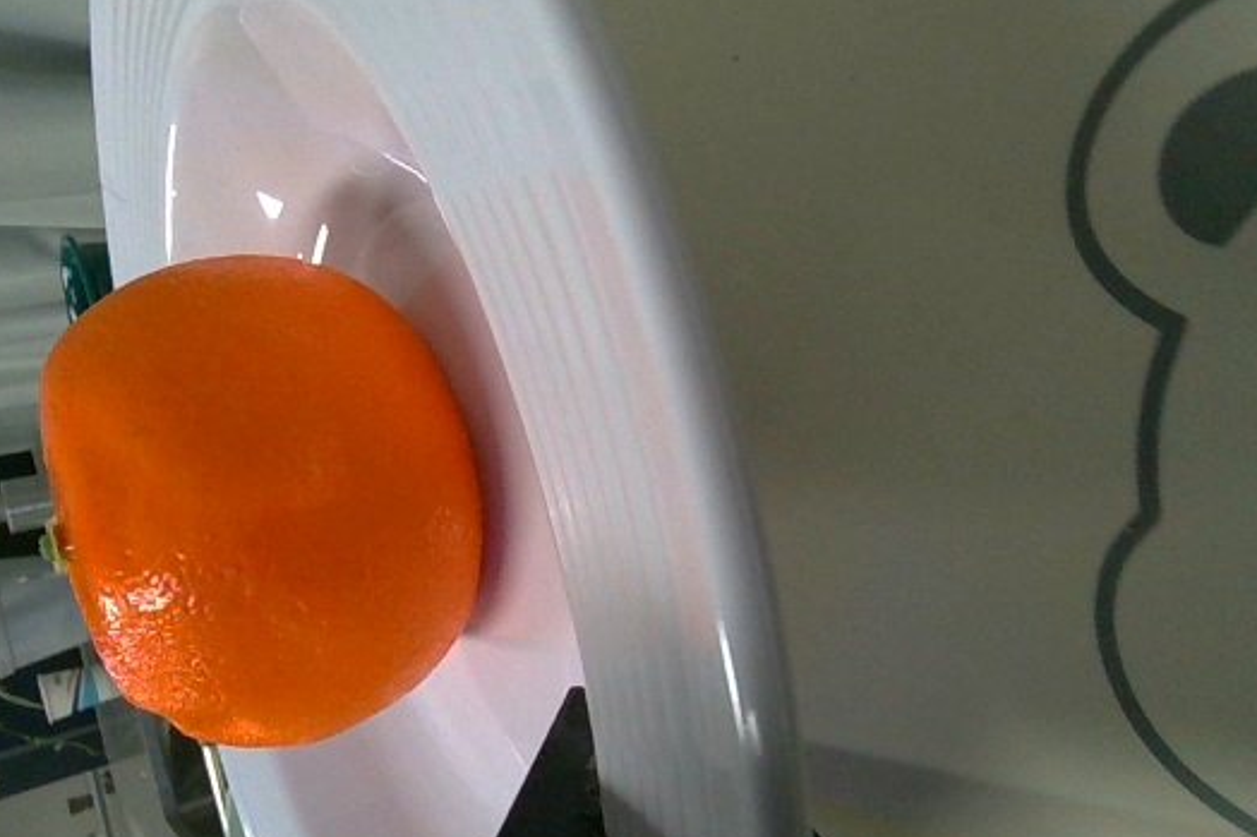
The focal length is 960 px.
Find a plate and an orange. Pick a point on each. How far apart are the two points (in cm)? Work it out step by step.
Plate: at (296, 85), depth ≈ 14.0 cm
Orange: at (257, 456), depth ≈ 12.0 cm
Offset across the image ≈ 5.6 cm
Depth offset = 14.0 - 12.0 = 2.0 cm
Distance = sqrt(offset across the image^2 + depth offset^2) = sqrt(5.6^2 + 2.0^2) = 5.9 cm
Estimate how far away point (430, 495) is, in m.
0.13
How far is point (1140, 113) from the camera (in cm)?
9.5
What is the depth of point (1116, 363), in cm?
10.3
